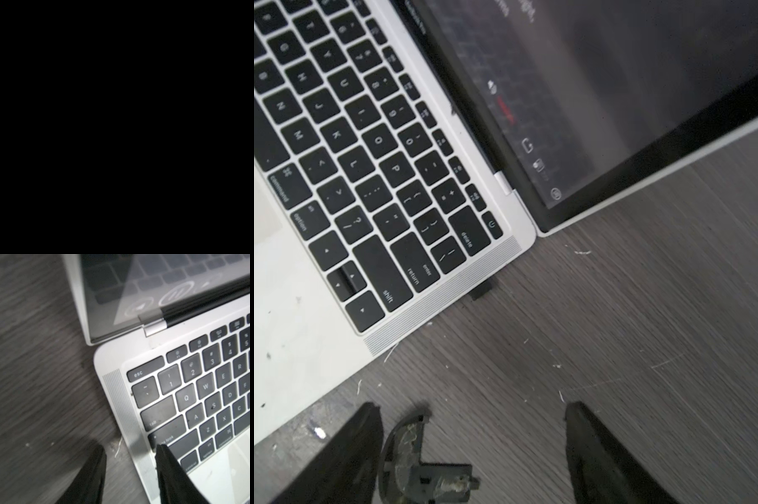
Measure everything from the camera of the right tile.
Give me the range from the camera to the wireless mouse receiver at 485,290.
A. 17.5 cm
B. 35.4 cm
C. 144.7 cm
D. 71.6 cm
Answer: A.
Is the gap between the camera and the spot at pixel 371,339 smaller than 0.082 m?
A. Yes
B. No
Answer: B.
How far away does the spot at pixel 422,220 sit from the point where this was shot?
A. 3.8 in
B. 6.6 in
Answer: B.
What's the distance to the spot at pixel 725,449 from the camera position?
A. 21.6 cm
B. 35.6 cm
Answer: A.
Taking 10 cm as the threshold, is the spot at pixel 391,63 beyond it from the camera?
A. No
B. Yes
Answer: B.
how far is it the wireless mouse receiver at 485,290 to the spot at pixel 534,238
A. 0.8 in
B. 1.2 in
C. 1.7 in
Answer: C.
